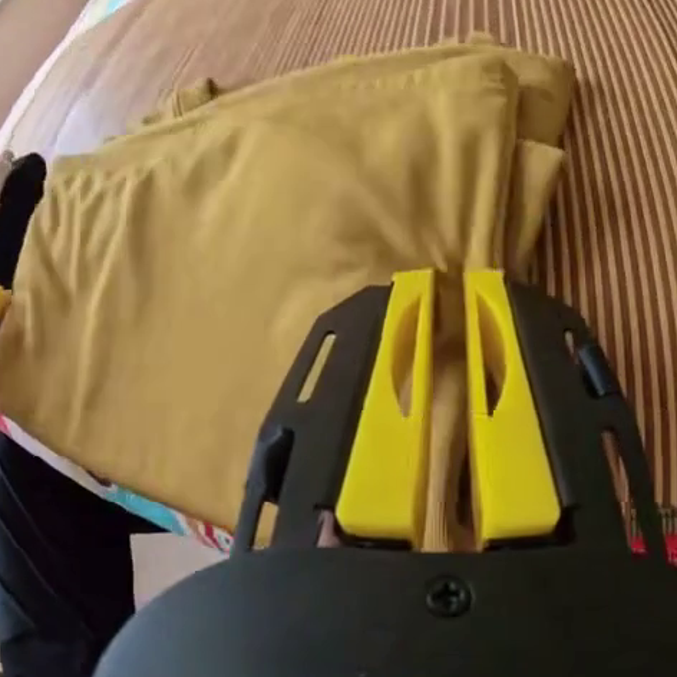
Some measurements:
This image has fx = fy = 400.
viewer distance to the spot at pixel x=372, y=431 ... 0.078m
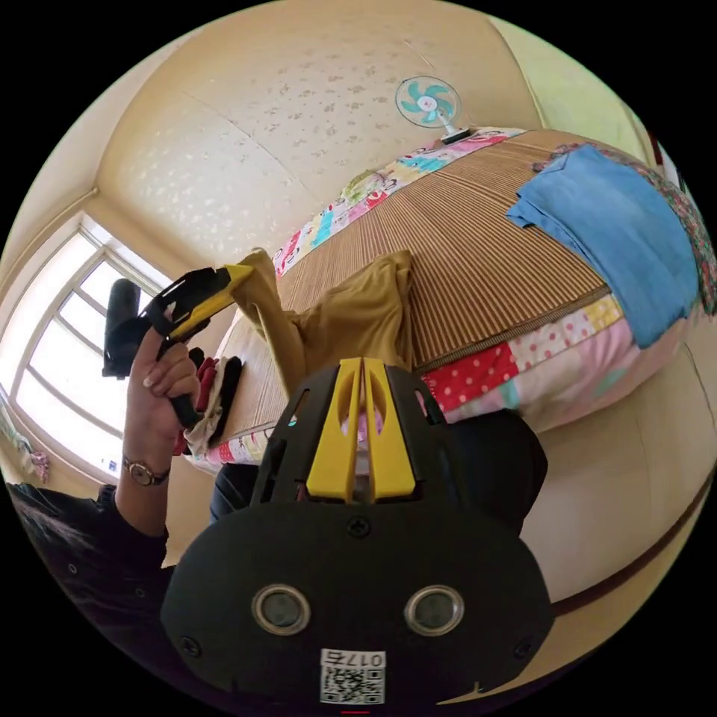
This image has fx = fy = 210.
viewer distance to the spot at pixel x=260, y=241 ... 1.370m
